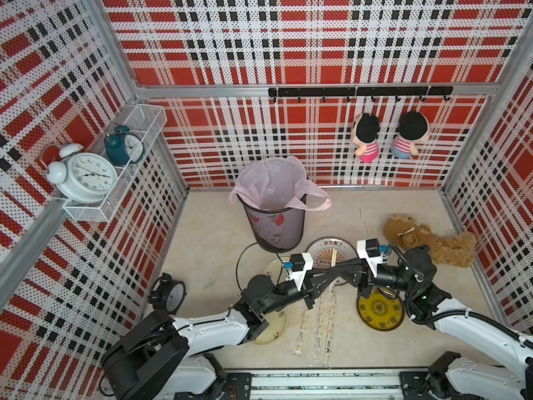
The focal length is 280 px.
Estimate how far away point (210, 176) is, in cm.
123.8
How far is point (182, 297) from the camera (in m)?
0.908
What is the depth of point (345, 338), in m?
0.840
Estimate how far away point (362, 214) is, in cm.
114.9
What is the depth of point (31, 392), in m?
0.577
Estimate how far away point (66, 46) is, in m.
0.668
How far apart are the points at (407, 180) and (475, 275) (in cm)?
48.4
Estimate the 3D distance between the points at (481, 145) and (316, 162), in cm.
63.6
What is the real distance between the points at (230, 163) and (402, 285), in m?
0.864
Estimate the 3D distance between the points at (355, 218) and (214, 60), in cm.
75.1
